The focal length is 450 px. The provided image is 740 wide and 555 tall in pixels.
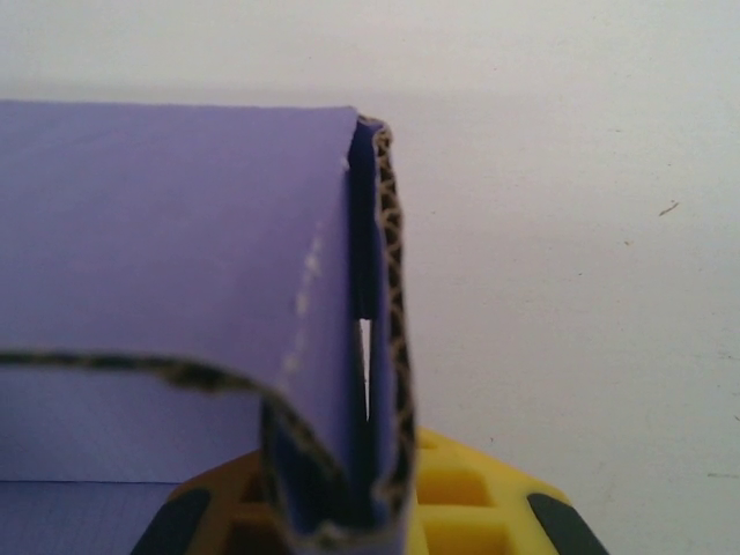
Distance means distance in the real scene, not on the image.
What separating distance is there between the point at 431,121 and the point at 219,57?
0.08m

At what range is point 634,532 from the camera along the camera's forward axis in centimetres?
11.5

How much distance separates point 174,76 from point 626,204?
0.505ft

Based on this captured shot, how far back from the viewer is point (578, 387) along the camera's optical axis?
0.12 metres

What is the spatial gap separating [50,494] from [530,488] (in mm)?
125

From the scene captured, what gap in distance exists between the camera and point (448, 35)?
0.517 feet

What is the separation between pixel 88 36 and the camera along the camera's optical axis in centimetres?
15.6

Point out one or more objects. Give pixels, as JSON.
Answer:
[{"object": "paper box", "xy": [174, 231]}]

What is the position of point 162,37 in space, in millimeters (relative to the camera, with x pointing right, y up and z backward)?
(-74, 84, -157)

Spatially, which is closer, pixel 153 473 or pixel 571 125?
pixel 153 473

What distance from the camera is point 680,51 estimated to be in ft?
0.51

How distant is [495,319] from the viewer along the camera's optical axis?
0.13m

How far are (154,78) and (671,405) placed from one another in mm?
190

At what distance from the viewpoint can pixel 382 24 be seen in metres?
0.16

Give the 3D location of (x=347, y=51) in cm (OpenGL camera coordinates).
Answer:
(-0.9, 7.8, -15.5)

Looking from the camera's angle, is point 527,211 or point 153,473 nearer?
point 153,473

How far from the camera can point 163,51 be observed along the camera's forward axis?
155mm

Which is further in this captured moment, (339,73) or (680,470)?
(339,73)
